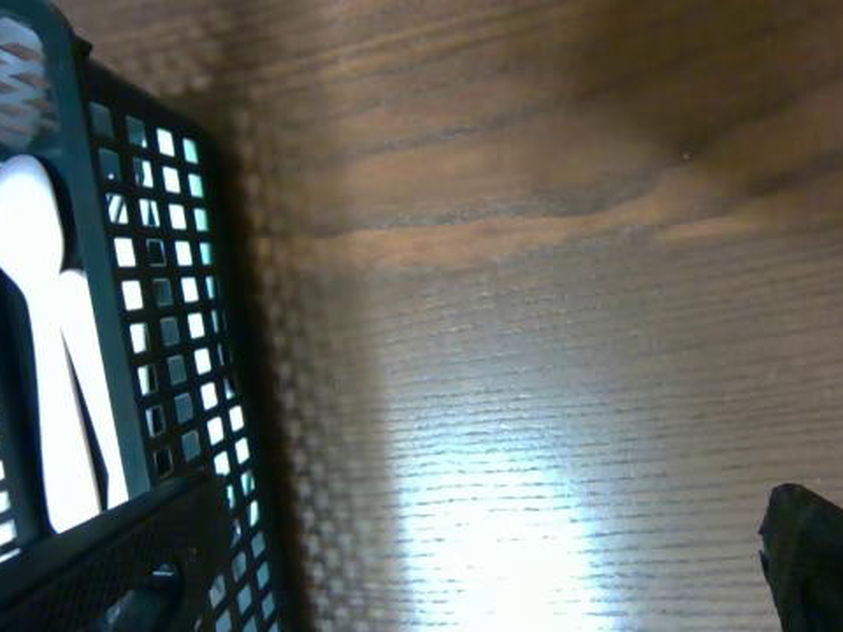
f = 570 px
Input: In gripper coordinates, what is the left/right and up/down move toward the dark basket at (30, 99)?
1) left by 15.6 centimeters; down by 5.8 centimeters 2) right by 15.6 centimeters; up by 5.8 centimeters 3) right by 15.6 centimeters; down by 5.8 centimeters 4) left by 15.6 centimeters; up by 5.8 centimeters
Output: 4) left by 15.6 centimeters; up by 5.8 centimeters
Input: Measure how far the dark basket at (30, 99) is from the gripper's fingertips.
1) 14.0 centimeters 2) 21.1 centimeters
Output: 2) 21.1 centimeters
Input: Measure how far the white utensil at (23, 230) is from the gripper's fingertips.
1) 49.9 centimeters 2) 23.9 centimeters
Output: 2) 23.9 centimeters
